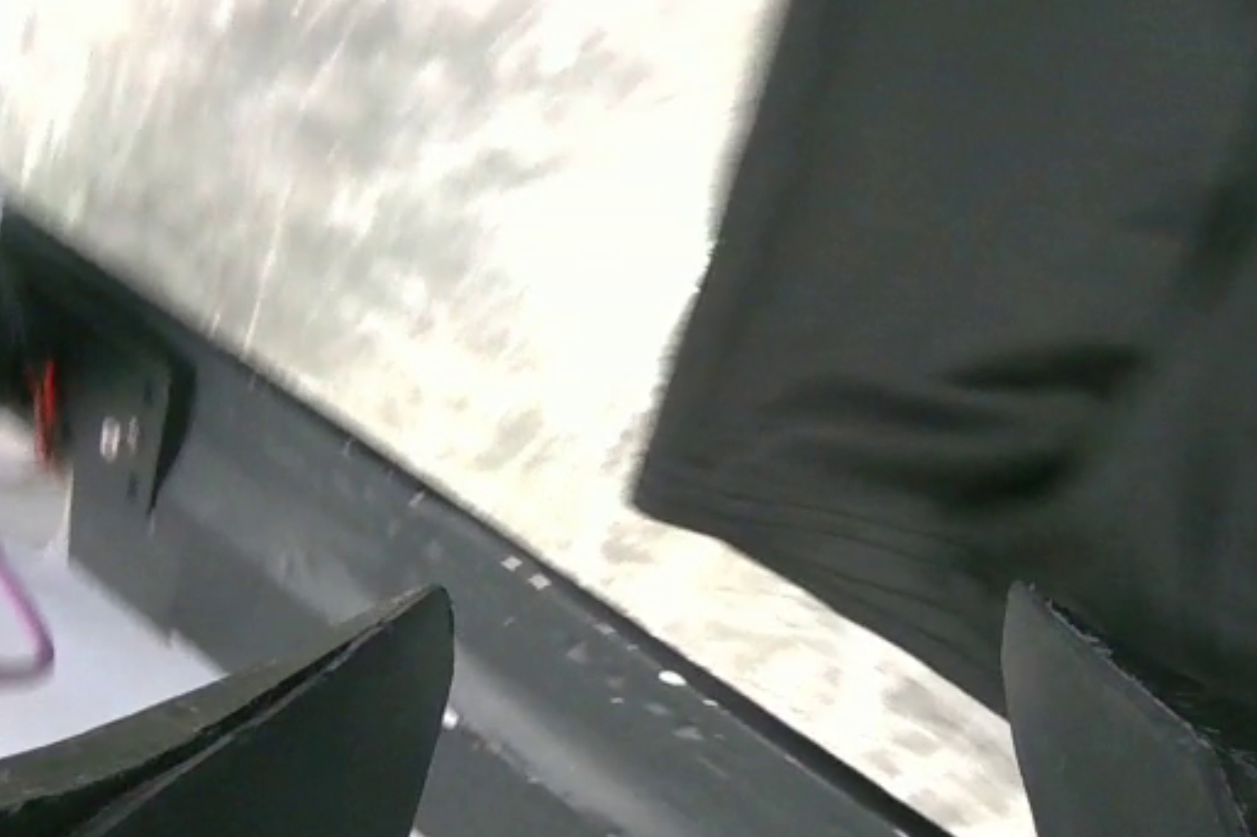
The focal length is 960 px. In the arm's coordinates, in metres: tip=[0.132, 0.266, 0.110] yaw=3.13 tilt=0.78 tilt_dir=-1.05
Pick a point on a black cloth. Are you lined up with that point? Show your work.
Black cloth: at (1109, 298)
Spot straight below the gripper: (922, 488)
Error right in the image ≈ 0.039 m
Error up in the image ≈ 0.045 m
Image right, in the arm's axes = (cos(yaw), sin(yaw)) = (cos(3.13), sin(3.13)) = (-1.000, 0.012)
Image up, in the arm's axes = (-sin(yaw), cos(yaw)) = (-0.012, -1.000)
Move = error right · image right + error up · image up = 0.039 · (-1.000, 0.012) + 0.045 · (-0.012, -1.000) = (-0.040, -0.045) m
Target = tip + move = (0.132, 0.266) + (-0.040, -0.045) = (0.092, 0.221) m
Distance to move = √((-0.040)² + (-0.045)²) = 0.060 m
Lined up (within 0.02 m)? 0.060 ≥ 0.02, so no
